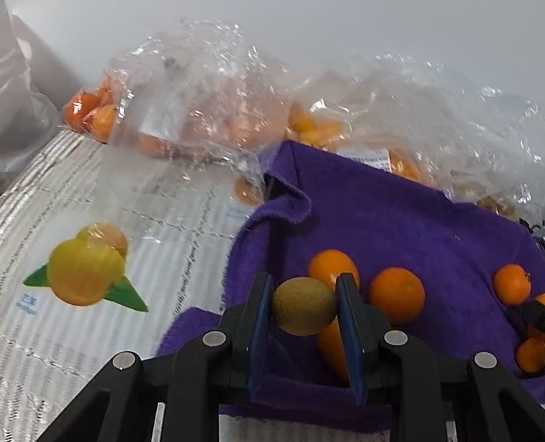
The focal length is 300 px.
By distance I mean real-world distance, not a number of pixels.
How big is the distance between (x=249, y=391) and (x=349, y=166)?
231mm

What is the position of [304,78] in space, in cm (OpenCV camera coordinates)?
(3.4, -16.0, 31.0)

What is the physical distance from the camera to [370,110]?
0.959ft

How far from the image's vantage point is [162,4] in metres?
0.272

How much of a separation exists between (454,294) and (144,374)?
24.4 cm

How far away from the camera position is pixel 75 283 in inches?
6.11

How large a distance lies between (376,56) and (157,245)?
0.987 ft

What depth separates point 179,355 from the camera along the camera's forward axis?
70 mm

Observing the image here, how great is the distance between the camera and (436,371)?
58 mm

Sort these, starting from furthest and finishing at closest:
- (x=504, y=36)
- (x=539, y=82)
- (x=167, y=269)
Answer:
(x=539, y=82)
(x=504, y=36)
(x=167, y=269)

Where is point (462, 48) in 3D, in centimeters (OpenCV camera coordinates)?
(22.8, -21.1, 26.7)

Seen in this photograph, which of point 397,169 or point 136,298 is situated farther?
point 397,169

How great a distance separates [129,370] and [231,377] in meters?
0.027

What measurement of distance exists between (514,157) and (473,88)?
0.352 ft

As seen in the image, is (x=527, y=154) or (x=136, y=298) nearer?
(x=136, y=298)

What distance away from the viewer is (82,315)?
0.473ft

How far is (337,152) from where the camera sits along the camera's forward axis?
0.276m

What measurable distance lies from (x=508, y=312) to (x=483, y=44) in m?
0.318

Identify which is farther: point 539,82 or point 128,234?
point 539,82

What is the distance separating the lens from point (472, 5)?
226 mm

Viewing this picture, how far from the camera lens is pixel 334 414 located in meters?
0.121

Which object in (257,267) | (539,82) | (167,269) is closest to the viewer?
(257,267)

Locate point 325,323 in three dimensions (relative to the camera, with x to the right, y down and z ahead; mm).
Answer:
(19, 38, 106)
